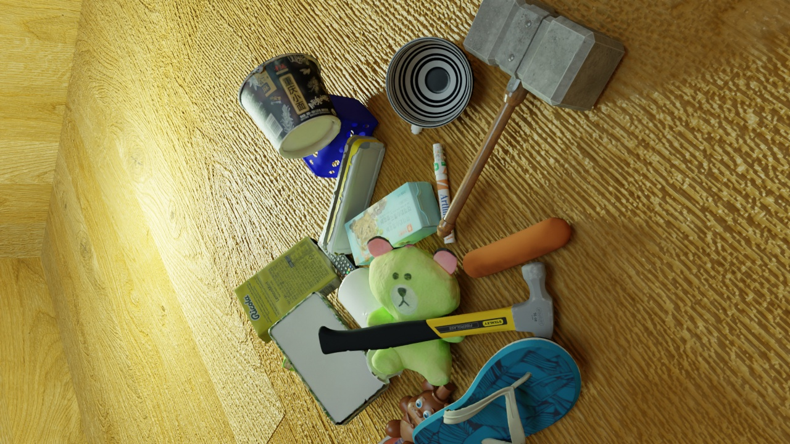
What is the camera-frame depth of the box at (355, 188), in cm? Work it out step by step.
Edges: (368, 136), (334, 254)
Actual size parallel to the image plane: about 20.5 cm
Size in pixels = sqrt((368 - 334)^2 + (254 - 136)^2) = 123 px
Focal length: about 570 px
Distance from the camera = focal length * actual size / size in pixels = 570 * 20.5 / 123 = 95.0 cm
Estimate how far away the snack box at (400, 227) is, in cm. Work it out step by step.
Edges: (349, 240), (437, 200)
Actual size parallel to the image plane: about 15.1 cm
Size in pixels = sqrt((437 - 349)^2 + (240 - 200)^2) = 97 px
Distance from the camera = focal length * actual size / size in pixels = 570 * 15.1 / 97 = 88.7 cm
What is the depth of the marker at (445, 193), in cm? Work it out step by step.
Edges: (436, 142), (450, 244)
Actual size parallel to the image plane: about 14.8 cm
Size in pixels = sqrt((450 - 436)^2 + (244 - 142)^2) = 103 px
Distance from the camera = focal length * actual size / size in pixels = 570 * 14.8 / 103 = 81.9 cm
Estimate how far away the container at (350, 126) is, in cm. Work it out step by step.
Edges: (357, 99), (324, 177)
Actual size parallel to the image plane: about 14.2 cm
Size in pixels = sqrt((357 - 324)^2 + (177 - 99)^2) = 85 px
Distance from the camera = focal length * actual size / size in pixels = 570 * 14.2 / 85 = 95.2 cm
